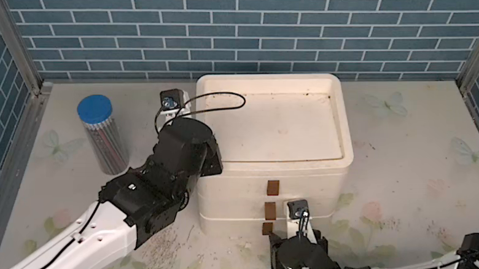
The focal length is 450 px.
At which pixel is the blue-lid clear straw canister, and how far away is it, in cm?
(96, 110), 90.3 cm
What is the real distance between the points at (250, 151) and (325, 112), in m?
0.173
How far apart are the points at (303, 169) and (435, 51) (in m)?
0.667
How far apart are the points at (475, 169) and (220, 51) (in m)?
0.695
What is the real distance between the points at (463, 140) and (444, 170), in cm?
10.3
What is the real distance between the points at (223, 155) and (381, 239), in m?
0.415
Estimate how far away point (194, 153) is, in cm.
59.1
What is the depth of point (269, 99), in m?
0.873
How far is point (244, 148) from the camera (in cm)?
79.6
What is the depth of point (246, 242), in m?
0.945
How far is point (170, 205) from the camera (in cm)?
57.5
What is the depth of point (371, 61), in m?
1.222
